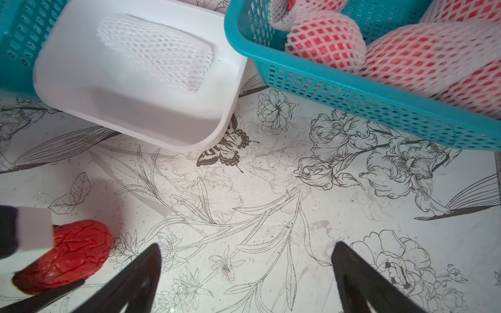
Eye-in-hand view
Which side of the bare apple located at (67, 251) do I nudge, left or right, so it ends up farther from the middle of the image? -> right
Relative to the gripper, which way, right or left in the camera view, is the bare apple located at (67, 251)'s sideways misalignment? -> left
